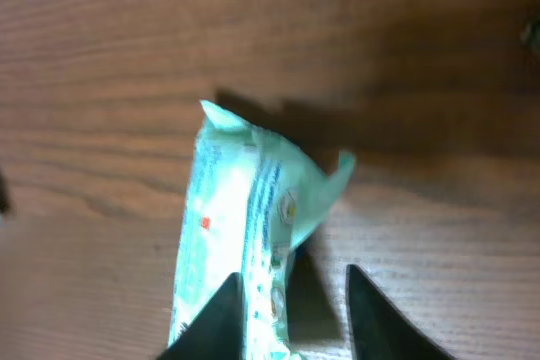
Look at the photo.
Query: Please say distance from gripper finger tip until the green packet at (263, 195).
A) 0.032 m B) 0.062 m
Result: A) 0.032 m
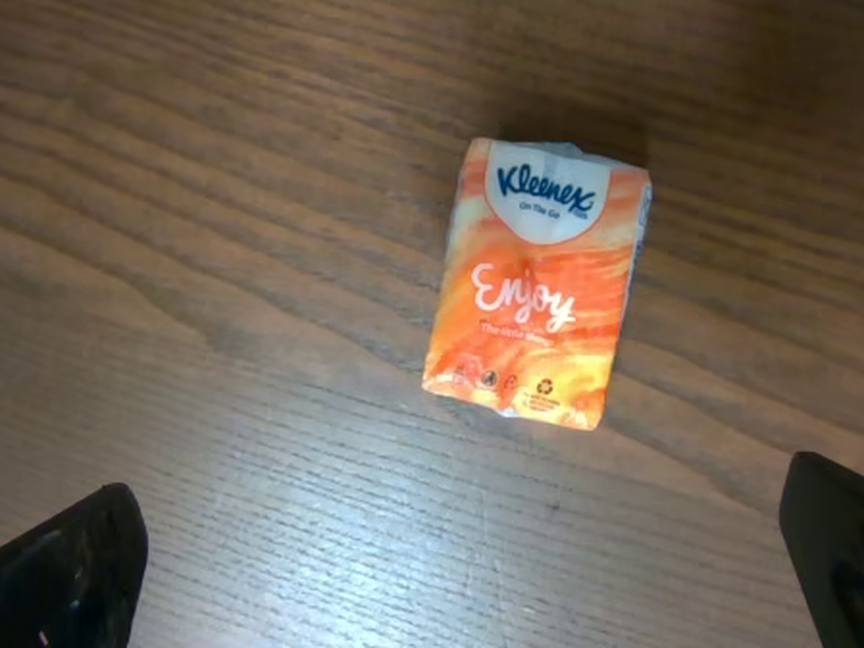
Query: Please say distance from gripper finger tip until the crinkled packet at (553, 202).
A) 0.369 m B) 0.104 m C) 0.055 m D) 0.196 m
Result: B) 0.104 m
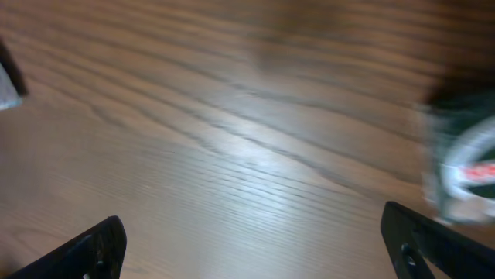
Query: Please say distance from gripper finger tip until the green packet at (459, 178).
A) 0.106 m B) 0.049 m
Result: A) 0.106 m
